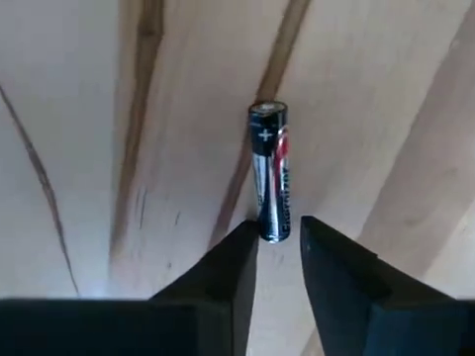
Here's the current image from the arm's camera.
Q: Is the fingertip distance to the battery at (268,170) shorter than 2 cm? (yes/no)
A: no
